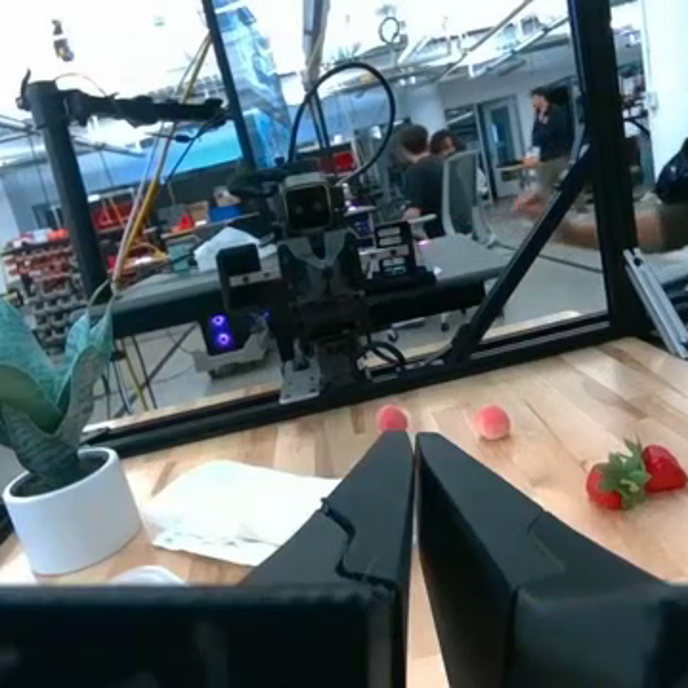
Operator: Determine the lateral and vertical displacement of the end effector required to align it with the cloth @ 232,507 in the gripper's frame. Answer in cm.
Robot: Aligning the claw with the cloth @ 232,507 in the tool frame takes 10 cm to the left and 21 cm down.
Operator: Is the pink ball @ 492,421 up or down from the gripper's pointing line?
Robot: In gripper coordinates, the vertical direction toward the pink ball @ 492,421 is down.
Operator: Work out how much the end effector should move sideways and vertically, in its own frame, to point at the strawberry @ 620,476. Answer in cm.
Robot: It's 15 cm to the right and 14 cm down in the gripper's frame.
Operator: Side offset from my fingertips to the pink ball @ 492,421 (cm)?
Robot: My estimate is 9 cm to the right.
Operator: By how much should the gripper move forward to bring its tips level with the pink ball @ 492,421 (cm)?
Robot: I'd say 32 cm.
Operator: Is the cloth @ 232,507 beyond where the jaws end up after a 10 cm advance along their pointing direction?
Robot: Yes.
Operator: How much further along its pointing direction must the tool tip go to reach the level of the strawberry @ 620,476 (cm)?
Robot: Approximately 23 cm.
